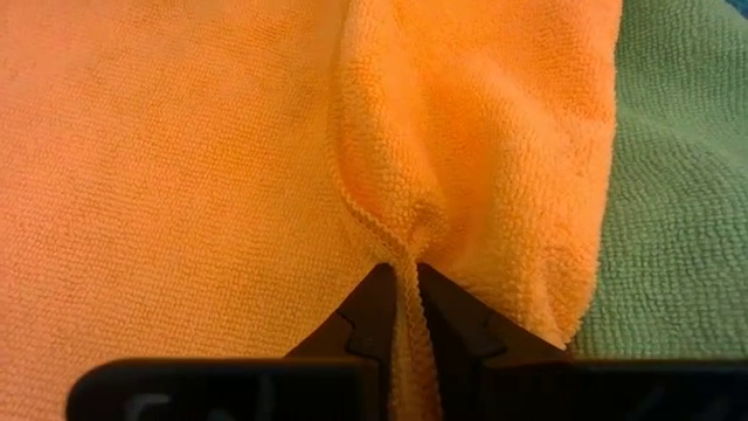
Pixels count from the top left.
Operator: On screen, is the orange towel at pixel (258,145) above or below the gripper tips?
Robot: In the photo, the orange towel at pixel (258,145) is above the gripper tips.
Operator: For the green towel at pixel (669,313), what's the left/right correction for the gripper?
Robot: 6.4cm to the right, roughly.
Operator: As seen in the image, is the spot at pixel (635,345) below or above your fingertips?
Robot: The spot at pixel (635,345) appears below the fingertips in the image.
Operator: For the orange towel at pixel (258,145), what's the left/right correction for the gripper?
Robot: 5.1cm to the left, roughly.
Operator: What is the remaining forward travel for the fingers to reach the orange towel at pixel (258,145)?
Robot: 3.9cm.
